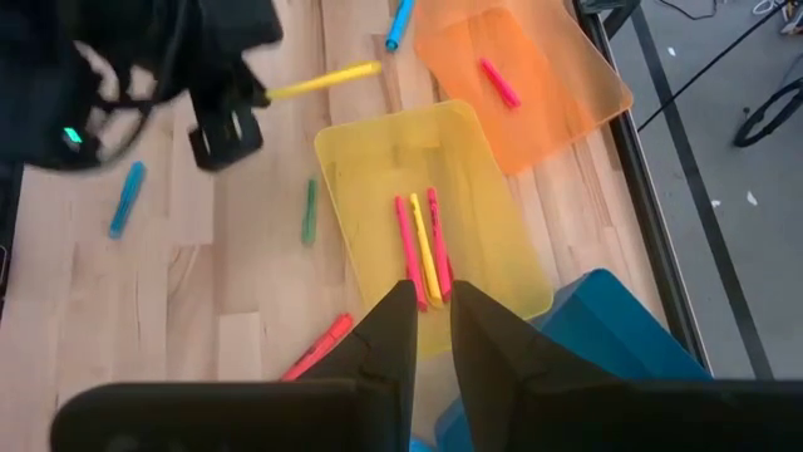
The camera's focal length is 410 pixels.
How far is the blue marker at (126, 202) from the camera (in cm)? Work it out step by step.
Real size ≈ 9.0 cm
Opposite edges: (114, 239), (140, 162)
Apparent size = √((140 - 114)² + (239 - 162)²) = 81 px
Distance from the camera = focal length · real size / apparent size = 410 · 9.0 / 81 = 45.6 cm
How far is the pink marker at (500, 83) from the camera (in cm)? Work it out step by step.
Real size ≈ 8.4 cm
Opposite edges: (483, 58), (516, 107)
Apparent size = √((516 - 483)² + (107 - 58)²) = 59 px
Distance from the camera = focal length · real size / apparent size = 410 · 8.4 / 59 = 58.4 cm
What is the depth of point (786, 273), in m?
1.564
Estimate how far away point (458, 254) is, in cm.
48.3
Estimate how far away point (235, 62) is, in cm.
31.5
